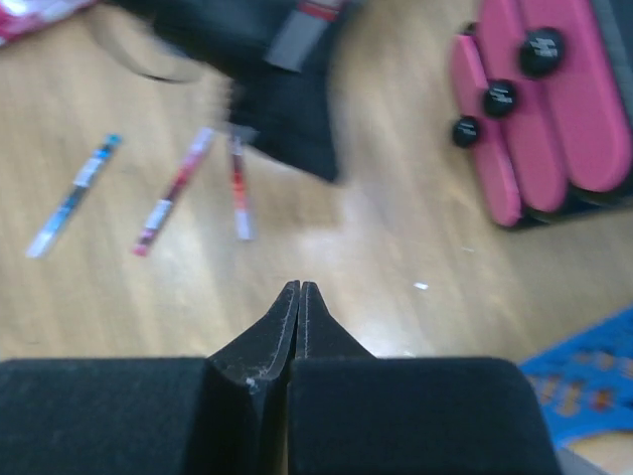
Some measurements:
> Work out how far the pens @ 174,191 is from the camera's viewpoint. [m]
about 0.384 m
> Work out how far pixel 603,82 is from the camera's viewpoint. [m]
about 0.210 m
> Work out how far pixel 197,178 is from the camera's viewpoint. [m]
about 0.392 m
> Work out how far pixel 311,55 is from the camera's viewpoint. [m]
about 0.214 m
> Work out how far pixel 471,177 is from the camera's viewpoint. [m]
about 0.387 m
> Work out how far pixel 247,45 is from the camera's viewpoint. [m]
about 0.201 m
